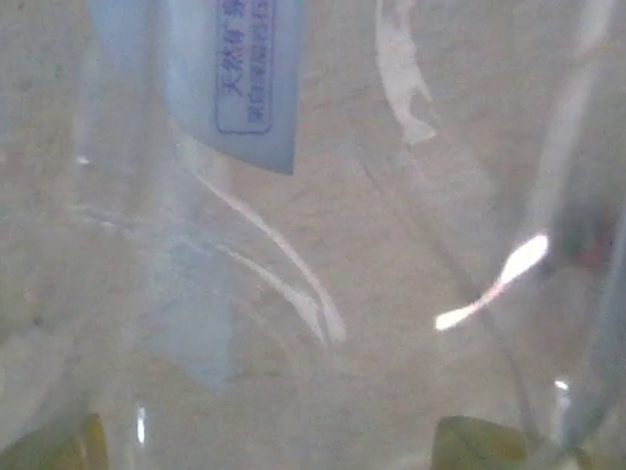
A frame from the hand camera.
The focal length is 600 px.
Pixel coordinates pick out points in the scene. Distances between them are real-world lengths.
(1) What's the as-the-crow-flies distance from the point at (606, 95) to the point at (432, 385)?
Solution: ~147 millimetres.
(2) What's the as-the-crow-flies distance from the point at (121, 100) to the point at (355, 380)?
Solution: ~143 millimetres.
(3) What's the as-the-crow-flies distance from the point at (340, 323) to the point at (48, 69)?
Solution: ~152 millimetres.
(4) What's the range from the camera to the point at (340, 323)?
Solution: ~238 millimetres.
